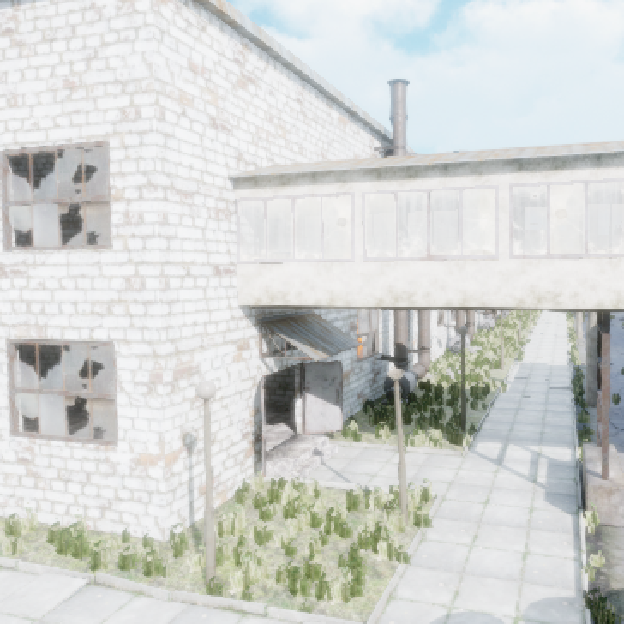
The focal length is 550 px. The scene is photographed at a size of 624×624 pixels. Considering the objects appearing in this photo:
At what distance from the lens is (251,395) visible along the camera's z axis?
46.7ft

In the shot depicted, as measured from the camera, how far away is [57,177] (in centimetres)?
2494

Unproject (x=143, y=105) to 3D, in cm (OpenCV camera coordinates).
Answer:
(-313, -398, 1112)

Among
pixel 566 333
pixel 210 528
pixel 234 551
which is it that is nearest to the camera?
pixel 210 528

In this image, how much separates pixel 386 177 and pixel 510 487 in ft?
26.1

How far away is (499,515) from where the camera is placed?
11454mm

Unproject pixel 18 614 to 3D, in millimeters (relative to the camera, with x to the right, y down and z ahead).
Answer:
(-4412, 4662, 9551)

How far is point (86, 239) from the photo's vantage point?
2448cm

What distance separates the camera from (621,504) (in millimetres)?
10391

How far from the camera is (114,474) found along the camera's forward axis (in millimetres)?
12052

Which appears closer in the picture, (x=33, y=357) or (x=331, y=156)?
(x=331, y=156)

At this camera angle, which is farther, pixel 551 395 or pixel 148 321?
pixel 551 395

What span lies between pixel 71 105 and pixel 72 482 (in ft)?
25.3

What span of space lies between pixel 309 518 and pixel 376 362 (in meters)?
11.6

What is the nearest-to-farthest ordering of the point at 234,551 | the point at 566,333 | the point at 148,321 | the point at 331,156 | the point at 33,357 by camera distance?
the point at 234,551, the point at 148,321, the point at 331,156, the point at 33,357, the point at 566,333

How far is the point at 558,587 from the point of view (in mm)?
8688

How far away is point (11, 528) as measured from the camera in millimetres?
12350

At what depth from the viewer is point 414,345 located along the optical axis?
28039mm

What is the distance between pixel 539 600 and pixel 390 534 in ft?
9.20

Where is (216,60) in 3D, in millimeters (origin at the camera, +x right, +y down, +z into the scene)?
(-2035, -5650, 12683)

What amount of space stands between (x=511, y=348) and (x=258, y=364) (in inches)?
948

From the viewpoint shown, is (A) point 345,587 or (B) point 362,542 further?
(B) point 362,542

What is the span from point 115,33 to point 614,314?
63819mm
